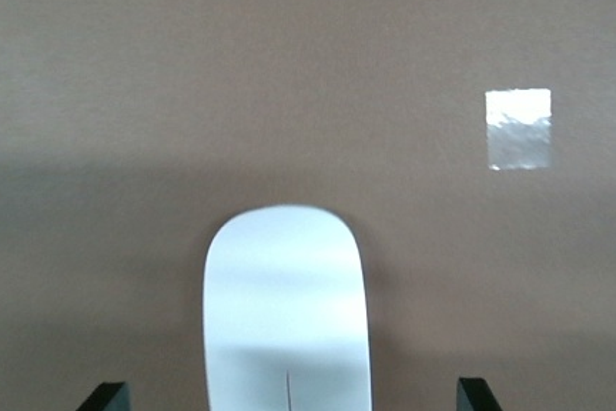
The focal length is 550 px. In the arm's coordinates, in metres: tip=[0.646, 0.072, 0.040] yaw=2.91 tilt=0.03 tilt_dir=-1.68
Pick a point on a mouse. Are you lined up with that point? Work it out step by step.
Mouse: at (288, 354)
Spot straight below the gripper: (303, 343)
Gap right in the picture: about -0.006 m
Gap up in the picture: about -0.005 m
Picture right, in the arm's axes = (cos(yaw), sin(yaw)) = (cos(2.91), sin(2.91)) = (-0.973, 0.230)
Picture up, in the arm's axes = (-sin(yaw), cos(yaw)) = (-0.230, -0.973)
Move = gap right * picture right + gap up * picture up = -0.006 * (-0.973, 0.230) + (-0.005) * (-0.230, -0.973) = (0.007, 0.003) m
Goal = tip + move = (0.646, 0.072) + (0.007, 0.003) = (0.653, 0.075) m
Distance to move = sqrt(0.007^2 + 0.003^2) = 0.008 m
Lined up (within 0.02 m)? 0.008 < 0.02, so yes
